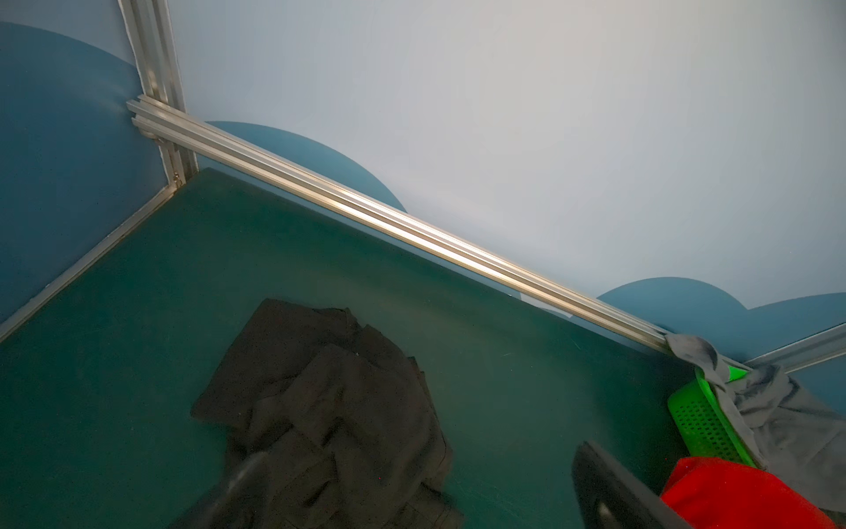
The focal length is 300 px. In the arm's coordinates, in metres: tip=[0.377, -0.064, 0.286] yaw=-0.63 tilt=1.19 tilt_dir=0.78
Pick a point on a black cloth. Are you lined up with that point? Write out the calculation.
Black cloth: pixel (315, 392)
Going straight down, the gripper lands at: (311, 512)
Gap right in the image: about -0.021 m
Gap up in the image: about 0.083 m
Image right, in the arm's axes = (cos(yaw), sin(yaw)) = (cos(-0.63), sin(-0.63)) = (0.808, -0.589)
Image up, in the arm's axes = (-sin(yaw), cos(yaw)) = (0.589, 0.808)
Move = gap right * image right + gap up * image up = -0.021 * (0.808, -0.589) + 0.083 * (0.589, 0.808) = (0.032, 0.079) m
Target = tip + move = (0.377, -0.064) + (0.032, 0.079) = (0.409, 0.015) m
Distance to move = sqrt(0.032^2 + 0.079^2) = 0.085 m
Lined up (within 0.02 m)? 0.085 >= 0.02, so no
